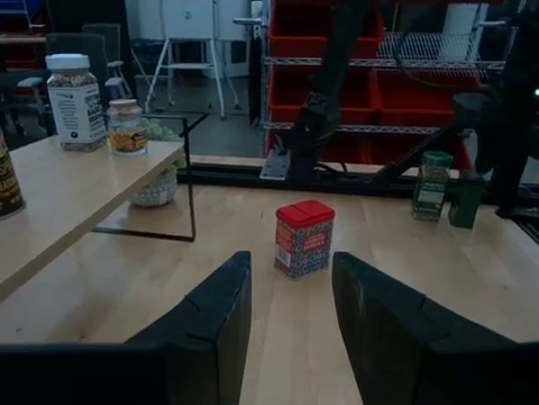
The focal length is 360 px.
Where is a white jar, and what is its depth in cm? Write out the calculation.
Position in the image: (74, 95)
Edge pixels: (66, 54), (86, 151)
Apparent size = √((86 - 66)² + (151 - 54)²) = 99 px
Real size ≈ 10.8 cm
Depth = focal length × real size / apparent size = 360 × 10.8 / 99 = 39.3 cm
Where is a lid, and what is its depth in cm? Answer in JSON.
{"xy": [62, 61], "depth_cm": 40.0}
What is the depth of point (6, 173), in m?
0.276
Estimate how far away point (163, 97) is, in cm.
527.0
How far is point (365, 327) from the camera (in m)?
0.081
